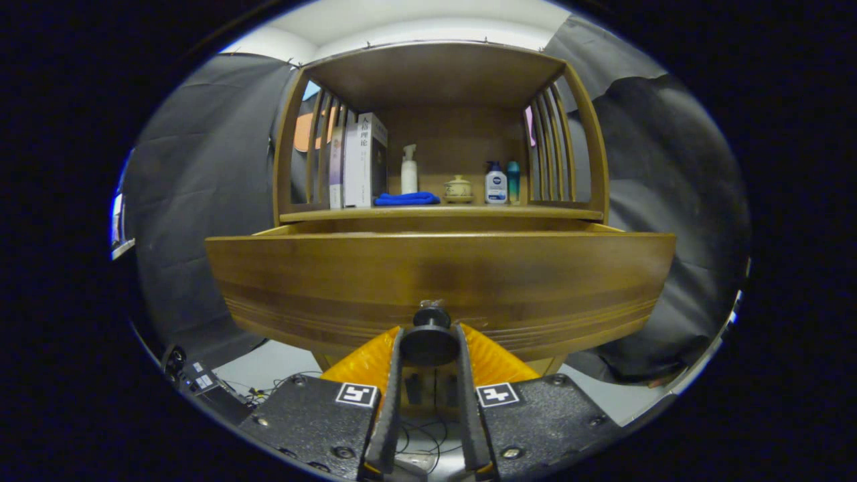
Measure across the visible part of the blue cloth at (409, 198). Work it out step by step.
Real size ~ 14.5 cm
Edge pixels: (375, 199), (438, 198)
Size in pixels = sqrt((438 - 375)**2 + (199 - 198)**2) = 63 px
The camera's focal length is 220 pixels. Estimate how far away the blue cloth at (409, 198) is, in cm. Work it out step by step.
Distance = focal length * real size / size in pixels = 220 * 14.5 / 63 = 50.6 cm
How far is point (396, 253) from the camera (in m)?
0.140
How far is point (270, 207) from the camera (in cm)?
88.0
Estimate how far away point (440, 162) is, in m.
0.588
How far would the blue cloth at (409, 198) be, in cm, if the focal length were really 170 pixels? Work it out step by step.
Distance = focal length * real size / size in pixels = 170 * 14.5 / 63 = 39.1 cm
